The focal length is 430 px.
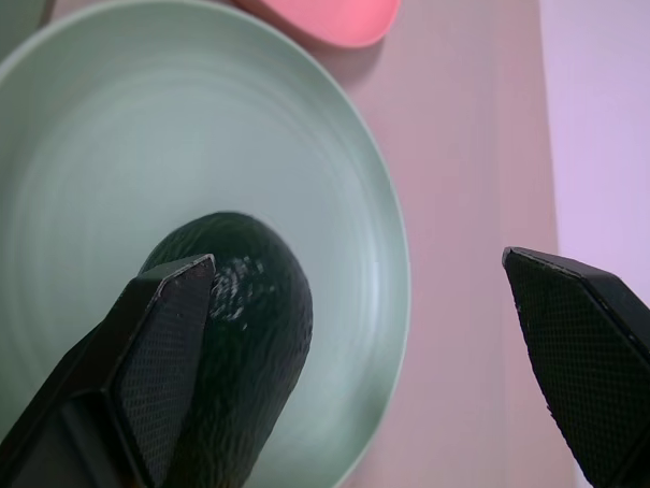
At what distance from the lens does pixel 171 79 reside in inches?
6.09

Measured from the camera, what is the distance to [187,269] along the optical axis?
85 millimetres

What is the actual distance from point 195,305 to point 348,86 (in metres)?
0.204

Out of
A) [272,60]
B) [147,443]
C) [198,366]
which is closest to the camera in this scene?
[147,443]

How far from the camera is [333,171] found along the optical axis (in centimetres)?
22.1

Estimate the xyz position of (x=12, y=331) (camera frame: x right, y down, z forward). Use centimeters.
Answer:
(-8.2, 2.3, 10.8)

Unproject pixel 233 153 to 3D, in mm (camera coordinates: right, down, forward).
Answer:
(-38, -38, 176)

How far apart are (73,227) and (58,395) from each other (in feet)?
0.272

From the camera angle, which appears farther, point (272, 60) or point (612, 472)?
point (272, 60)

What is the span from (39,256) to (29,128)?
37 mm

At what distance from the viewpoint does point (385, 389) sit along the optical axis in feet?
0.683

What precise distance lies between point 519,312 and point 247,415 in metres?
0.069

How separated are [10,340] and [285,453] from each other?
0.105m

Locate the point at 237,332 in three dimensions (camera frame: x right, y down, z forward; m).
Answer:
(-0.021, 0.022, 0.104)

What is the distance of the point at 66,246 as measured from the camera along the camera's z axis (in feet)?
0.400

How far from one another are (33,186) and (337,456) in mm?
152

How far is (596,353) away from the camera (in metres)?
0.070

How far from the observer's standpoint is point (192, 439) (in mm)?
91

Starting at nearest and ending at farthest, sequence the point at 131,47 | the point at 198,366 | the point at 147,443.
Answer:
1. the point at 147,443
2. the point at 198,366
3. the point at 131,47

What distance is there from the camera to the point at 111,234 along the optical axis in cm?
13.2

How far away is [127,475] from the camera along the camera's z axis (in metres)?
0.063

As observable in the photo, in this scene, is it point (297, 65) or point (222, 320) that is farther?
point (297, 65)
